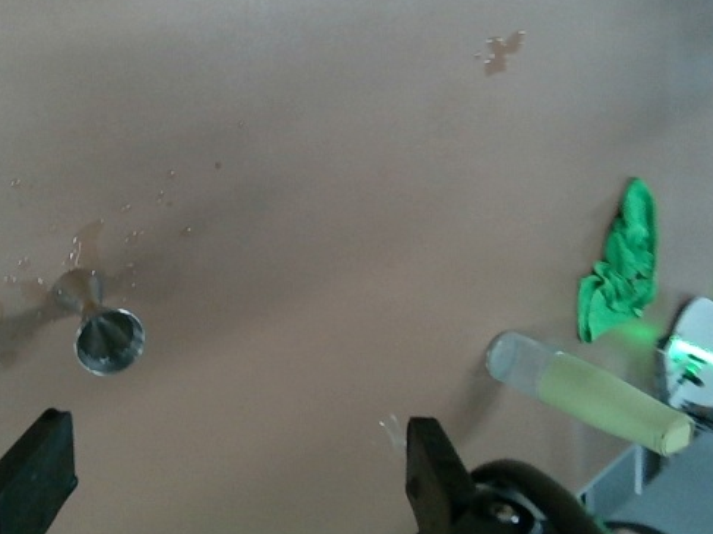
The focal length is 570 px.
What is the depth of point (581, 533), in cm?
9.9
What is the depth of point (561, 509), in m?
0.106
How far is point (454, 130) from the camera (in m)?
0.667
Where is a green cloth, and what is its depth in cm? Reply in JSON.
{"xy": [615, 293], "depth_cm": 88.3}
